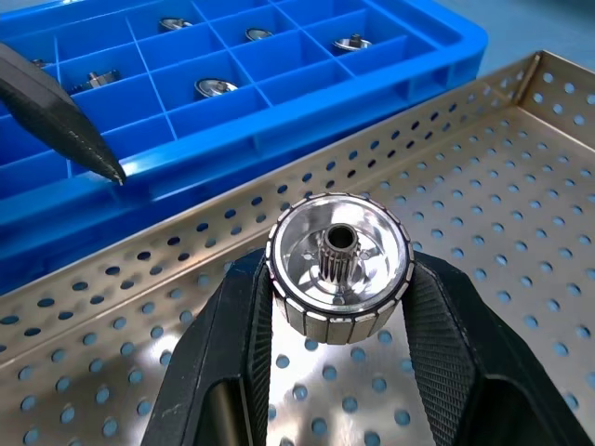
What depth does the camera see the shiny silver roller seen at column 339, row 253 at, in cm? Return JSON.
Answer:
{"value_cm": 8}
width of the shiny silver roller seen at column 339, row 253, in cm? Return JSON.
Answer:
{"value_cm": 3}
